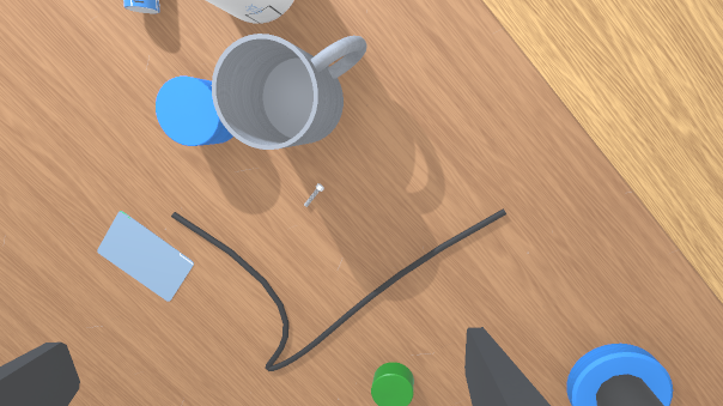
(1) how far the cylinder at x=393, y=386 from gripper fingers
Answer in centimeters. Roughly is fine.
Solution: 33 cm.
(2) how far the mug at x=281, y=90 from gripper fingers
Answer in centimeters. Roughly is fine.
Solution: 32 cm.
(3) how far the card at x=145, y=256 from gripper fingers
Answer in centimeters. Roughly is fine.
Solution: 39 cm.
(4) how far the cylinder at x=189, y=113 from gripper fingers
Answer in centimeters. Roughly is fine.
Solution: 30 cm.
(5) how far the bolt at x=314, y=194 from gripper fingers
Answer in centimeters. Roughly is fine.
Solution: 30 cm.
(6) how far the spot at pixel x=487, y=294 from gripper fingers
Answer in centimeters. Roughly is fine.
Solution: 33 cm.
